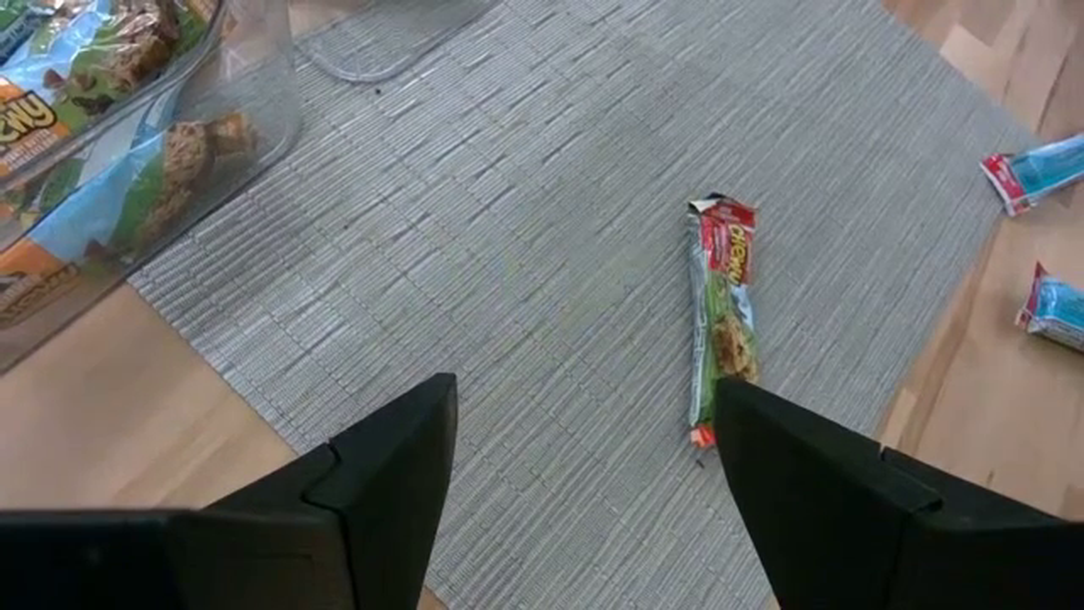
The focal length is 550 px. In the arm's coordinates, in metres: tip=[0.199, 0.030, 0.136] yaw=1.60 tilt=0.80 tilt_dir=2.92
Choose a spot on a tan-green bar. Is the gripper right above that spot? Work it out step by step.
Tan-green bar: at (724, 322)
Where the gripper would land: (484, 489)
Gap right in the image ≈ 0.117 m
Gap up in the image ≈ 0.082 m
Image right, in the arm's axes = (cos(yaw), sin(yaw)) = (cos(1.60), sin(1.60)) = (-0.029, 1.000)
Image up, in the arm's axes = (-sin(yaw), cos(yaw)) = (-1.000, -0.029)
Move = gap right × image right + gap up × image up = 0.117 × (-0.029, 1.000) + 0.082 × (-1.000, -0.029) = (-0.085, 0.115) m
Goal = tip + move = (0.199, 0.030) + (-0.085, 0.115) = (0.114, 0.145) m
Length of the move = √((-0.085)² + 0.115²) = 0.143 m
Lined up (within 0.02 m)? 0.143 ≥ 0.02, so no
